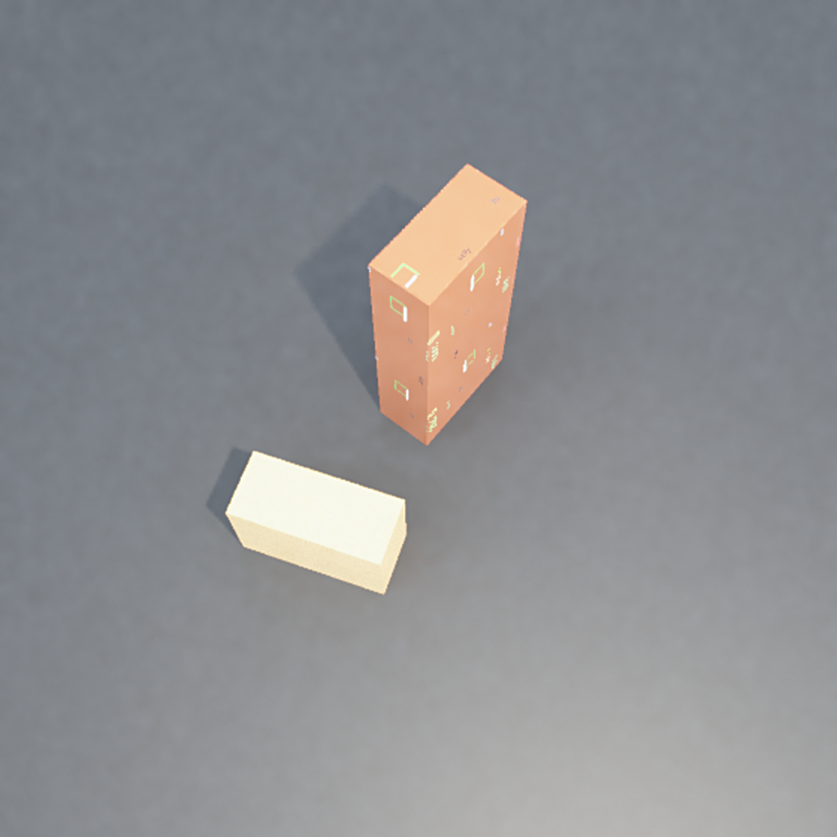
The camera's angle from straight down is 25 degrees.
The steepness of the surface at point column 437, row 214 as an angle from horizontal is 0 degrees.
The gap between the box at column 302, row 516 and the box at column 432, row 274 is 49 millimetres.
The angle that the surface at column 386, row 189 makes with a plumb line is 90 degrees.
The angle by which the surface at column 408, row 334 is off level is 90 degrees.
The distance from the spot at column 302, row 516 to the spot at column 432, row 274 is 125 millimetres.
